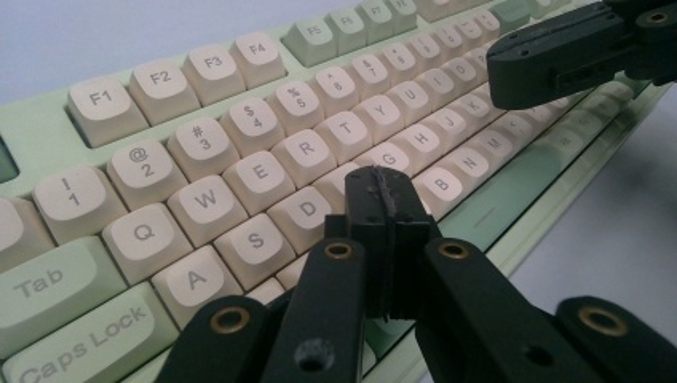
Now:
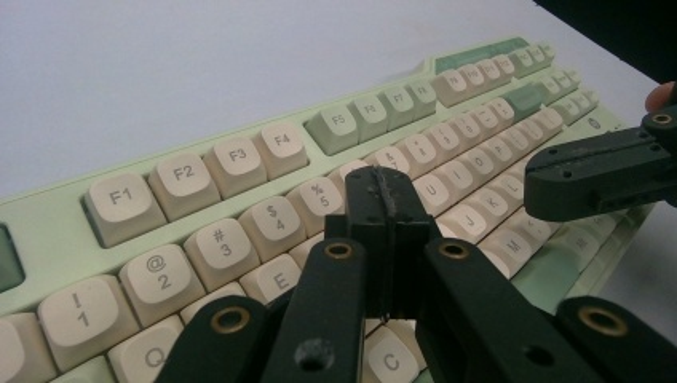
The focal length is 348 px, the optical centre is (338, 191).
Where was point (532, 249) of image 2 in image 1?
[514, 146]
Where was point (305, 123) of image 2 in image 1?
[282, 39]
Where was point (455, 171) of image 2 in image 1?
[436, 78]
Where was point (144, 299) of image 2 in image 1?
[129, 184]
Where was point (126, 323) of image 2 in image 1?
[115, 205]
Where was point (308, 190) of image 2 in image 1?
[285, 93]
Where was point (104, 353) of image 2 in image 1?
[98, 234]
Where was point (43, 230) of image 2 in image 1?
[32, 133]
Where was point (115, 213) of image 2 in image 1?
[97, 112]
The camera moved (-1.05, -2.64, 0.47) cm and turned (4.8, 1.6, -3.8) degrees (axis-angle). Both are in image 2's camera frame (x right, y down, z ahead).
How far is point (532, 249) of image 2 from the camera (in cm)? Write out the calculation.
Same point in image 1: (514, 146)
Lens distortion: small
With the camera's turn undone = (514, 146) rotated by (-4.8, -1.6, 3.8) degrees = (503, 187)
Parallax in y = 187 − 249 = -62 px
Pixels from centre = 187 − 191 = -4 px
Depth = (focal length × move down − pixels from centre × move ahead) / parallax = (348 × (-2.64) − (-4) × 0.47) / (-62) = (-918.72 − (-1.88)) / (-62) = -916.84 / (-62) = 14.8 cm
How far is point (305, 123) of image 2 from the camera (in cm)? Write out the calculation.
Same point in image 1: (282, 39)
Lens distortion: small
With the camera's turn undone = (282, 39) rotated by (-4.8, -1.6, 3.8) degrees = (283, 68)
Parallax in y = 68 − 123 = -55 px
Pixels from centre = 68 − 191 = -123 px
Depth = (focal length × move down − pixels from centre × move ahead) / parallax = (348 × (-2.64) − (-123) × 0.47) / (-55) = (-918.72 − (-57.81)) / (-55) = -860.91 / (-55) = 15.7 cm
